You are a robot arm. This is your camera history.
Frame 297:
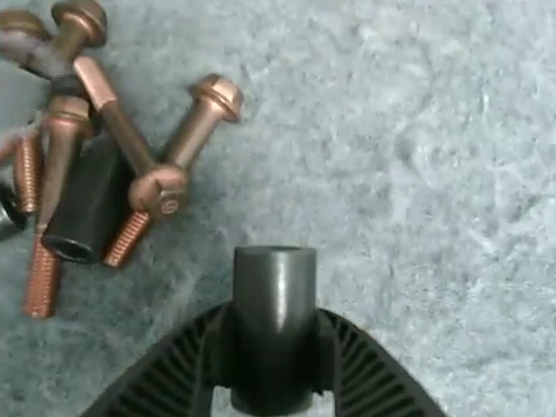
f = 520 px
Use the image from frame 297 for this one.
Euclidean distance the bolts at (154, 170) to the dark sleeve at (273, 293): 6.9cm.
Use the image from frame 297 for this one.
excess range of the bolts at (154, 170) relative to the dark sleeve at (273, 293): 4.8cm.
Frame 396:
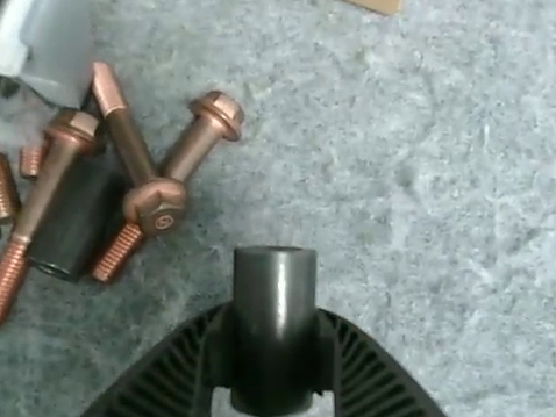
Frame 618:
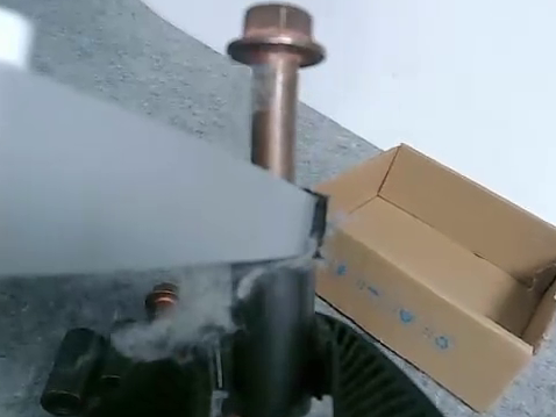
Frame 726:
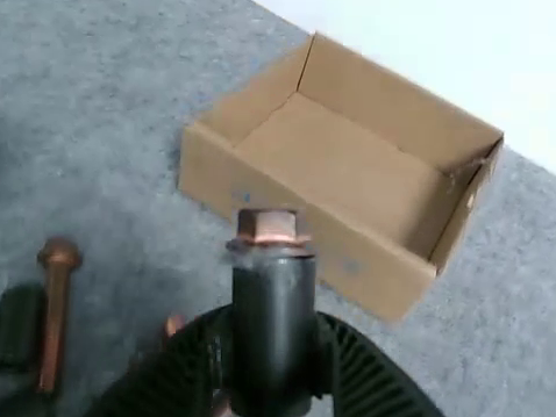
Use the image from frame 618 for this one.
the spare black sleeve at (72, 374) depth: 21.9cm.
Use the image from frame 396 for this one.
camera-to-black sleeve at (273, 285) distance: 11.7cm.
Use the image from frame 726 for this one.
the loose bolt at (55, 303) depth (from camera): 24.5cm.
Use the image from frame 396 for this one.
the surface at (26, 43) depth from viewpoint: 13.0cm.
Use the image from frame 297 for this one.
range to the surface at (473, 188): 18.5cm.
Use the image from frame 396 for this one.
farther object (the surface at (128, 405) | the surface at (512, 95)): The surface at (512, 95).
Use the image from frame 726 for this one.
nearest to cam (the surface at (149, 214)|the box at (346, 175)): The surface at (149, 214).
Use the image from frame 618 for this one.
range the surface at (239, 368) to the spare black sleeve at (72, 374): 13.2cm.
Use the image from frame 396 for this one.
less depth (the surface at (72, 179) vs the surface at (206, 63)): The surface at (72, 179).
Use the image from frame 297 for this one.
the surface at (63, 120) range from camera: 18.1cm.
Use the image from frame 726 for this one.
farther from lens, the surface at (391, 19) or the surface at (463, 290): The surface at (391, 19).
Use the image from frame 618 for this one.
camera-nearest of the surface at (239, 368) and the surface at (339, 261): The surface at (239, 368).
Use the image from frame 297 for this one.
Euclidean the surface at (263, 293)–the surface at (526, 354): 10.0cm.
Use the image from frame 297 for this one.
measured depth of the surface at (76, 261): 17.1cm.
